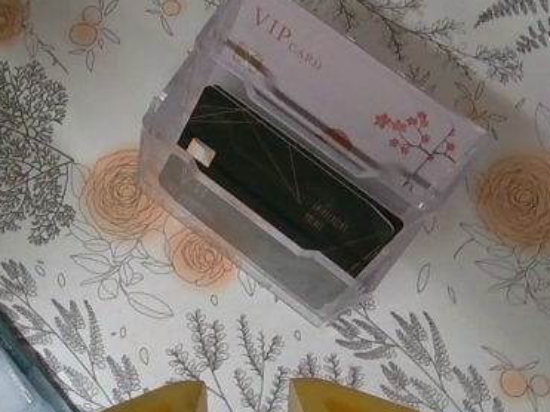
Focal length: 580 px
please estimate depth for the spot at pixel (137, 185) 9.8 inches
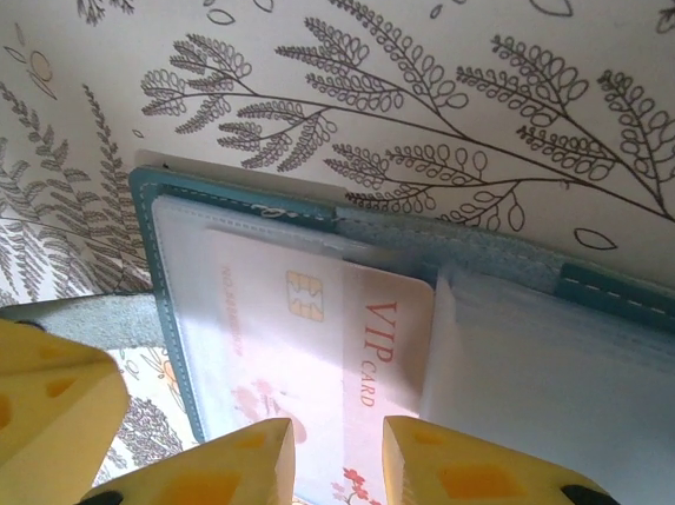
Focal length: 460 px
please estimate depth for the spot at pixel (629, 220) 2.8 inches
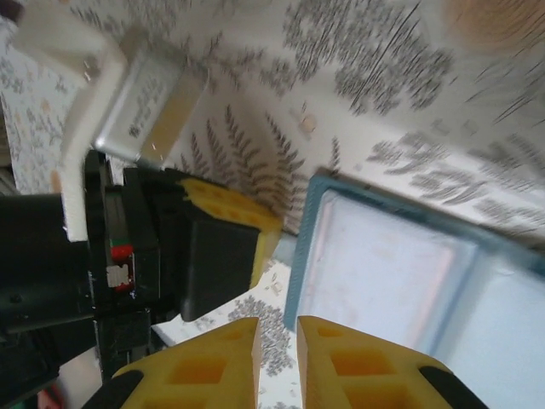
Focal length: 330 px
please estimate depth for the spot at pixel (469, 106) 5.0 inches
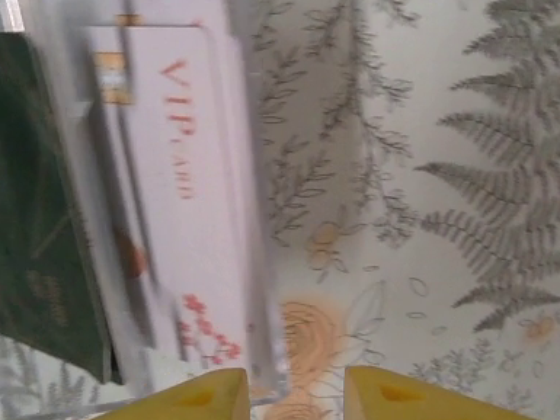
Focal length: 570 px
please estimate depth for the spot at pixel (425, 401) 3.0 inches
